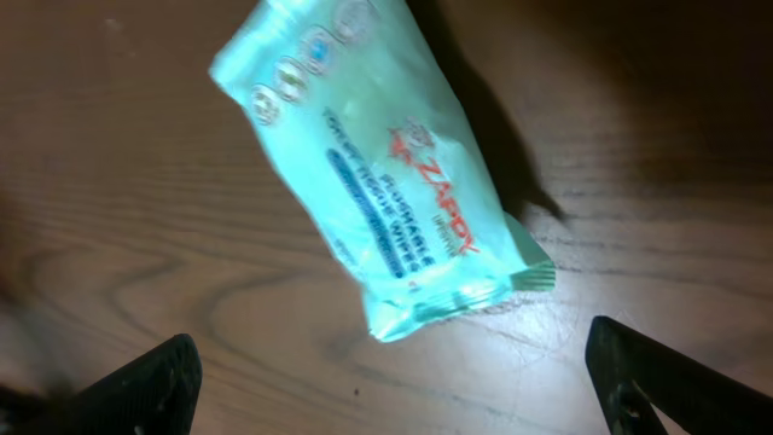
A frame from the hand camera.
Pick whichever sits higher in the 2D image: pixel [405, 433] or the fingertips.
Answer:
the fingertips
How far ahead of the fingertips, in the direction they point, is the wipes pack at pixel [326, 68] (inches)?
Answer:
1.8 inches
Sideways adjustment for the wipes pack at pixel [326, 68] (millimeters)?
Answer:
left 16 millimeters
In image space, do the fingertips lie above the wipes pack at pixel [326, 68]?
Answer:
no
